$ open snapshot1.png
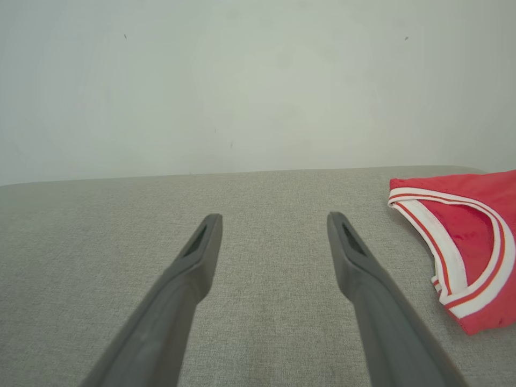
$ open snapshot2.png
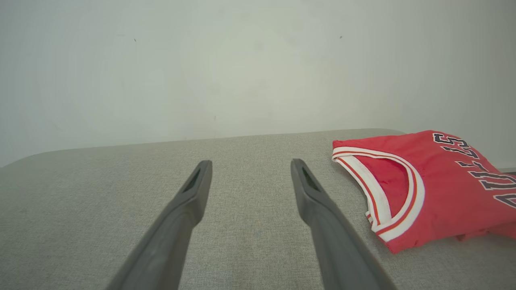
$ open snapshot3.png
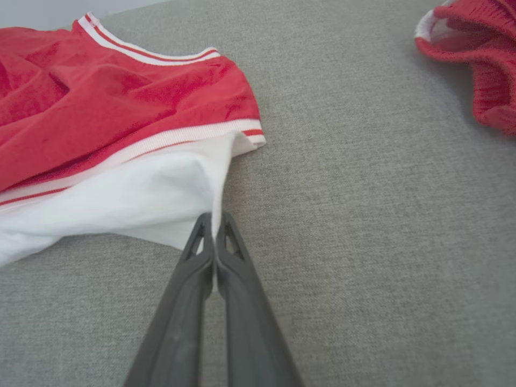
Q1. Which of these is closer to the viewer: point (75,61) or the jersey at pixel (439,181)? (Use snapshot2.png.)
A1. It looks like the jersey at pixel (439,181) is nearer.

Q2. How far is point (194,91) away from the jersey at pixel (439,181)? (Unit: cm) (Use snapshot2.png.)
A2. Around 61 cm.

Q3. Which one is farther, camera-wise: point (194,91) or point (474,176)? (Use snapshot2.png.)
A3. Point (194,91) is deeper.

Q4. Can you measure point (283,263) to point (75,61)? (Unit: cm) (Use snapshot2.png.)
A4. 80 cm

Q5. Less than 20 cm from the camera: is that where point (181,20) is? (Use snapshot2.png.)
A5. No

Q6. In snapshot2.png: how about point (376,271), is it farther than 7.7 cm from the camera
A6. No

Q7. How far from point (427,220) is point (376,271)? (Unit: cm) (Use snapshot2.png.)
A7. About 19 cm apart.

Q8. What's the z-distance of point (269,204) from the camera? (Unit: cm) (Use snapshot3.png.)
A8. Point (269,204) sits about 14 cm away.

